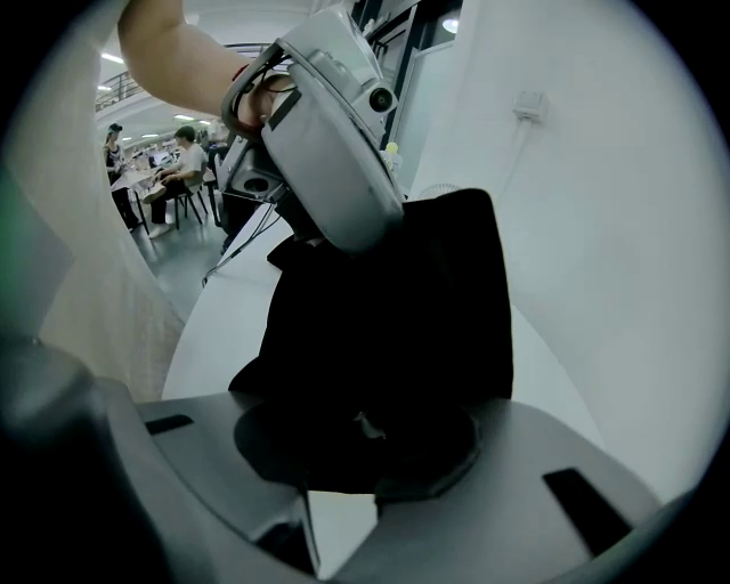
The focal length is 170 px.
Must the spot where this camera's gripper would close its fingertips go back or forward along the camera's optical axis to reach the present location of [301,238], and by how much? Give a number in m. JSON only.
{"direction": "forward", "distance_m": 0.028}

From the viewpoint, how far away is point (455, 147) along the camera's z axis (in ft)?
1.57

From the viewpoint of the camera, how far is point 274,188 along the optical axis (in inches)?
4.80

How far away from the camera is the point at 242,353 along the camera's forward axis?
152mm

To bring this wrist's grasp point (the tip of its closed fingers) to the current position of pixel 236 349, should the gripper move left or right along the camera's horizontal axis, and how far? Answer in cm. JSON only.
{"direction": "left", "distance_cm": 12.5}

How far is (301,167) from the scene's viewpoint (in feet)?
0.20

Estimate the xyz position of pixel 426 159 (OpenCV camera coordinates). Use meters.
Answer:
(0.275, -0.549, 0.610)

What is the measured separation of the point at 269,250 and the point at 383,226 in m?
0.29

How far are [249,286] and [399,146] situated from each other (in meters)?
1.67

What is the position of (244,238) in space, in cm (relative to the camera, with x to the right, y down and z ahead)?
(-23.7, -9.9, 30.4)

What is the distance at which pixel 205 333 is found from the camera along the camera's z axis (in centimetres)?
15.2

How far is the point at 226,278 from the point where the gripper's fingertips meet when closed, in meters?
0.23

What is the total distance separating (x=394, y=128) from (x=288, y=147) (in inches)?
71.57

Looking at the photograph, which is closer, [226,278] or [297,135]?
[297,135]

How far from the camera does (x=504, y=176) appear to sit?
36.4cm

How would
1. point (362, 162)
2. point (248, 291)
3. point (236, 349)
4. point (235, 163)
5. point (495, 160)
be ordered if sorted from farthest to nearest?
point (495, 160)
point (248, 291)
point (236, 349)
point (235, 163)
point (362, 162)

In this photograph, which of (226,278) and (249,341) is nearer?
(249,341)

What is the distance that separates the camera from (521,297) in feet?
1.23

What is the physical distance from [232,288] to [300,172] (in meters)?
0.22

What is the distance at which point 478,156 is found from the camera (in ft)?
1.37

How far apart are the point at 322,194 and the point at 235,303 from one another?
0.20m

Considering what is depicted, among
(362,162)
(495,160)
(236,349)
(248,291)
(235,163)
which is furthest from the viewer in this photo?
(495,160)

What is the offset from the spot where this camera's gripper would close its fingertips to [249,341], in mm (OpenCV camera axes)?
(-115, 6, 57)

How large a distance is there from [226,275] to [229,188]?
6.22 inches

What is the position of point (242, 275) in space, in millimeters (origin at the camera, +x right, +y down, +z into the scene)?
(-180, -18, 229)

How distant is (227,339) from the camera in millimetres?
156

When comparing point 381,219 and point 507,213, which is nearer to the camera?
point 381,219
